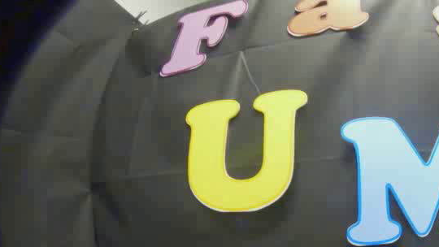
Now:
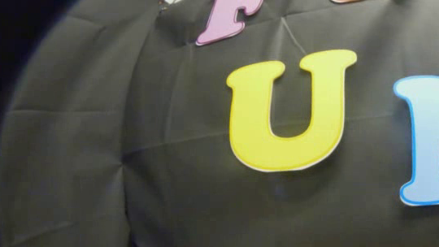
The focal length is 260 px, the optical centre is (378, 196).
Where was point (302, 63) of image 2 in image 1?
[256, 104]
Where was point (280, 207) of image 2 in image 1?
[236, 244]
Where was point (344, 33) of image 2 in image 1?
[299, 70]
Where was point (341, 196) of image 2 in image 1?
[292, 235]
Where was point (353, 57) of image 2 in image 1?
[304, 98]
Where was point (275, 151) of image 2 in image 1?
[230, 192]
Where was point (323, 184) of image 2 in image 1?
[277, 222]
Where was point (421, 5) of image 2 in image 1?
[377, 38]
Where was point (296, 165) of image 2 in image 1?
[249, 206]
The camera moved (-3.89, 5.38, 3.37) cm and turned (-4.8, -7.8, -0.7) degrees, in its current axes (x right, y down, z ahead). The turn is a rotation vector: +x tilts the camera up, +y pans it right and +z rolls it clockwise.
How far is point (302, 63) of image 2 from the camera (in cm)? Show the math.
Match in image 1: (256, 104)
Lens distortion: too large to triangulate
Estimated depth ≈ 56.5 cm
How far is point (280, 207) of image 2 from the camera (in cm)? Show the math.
Match in image 1: (236, 244)
Lens distortion: too large to triangulate
Estimated depth ≈ 60.3 cm
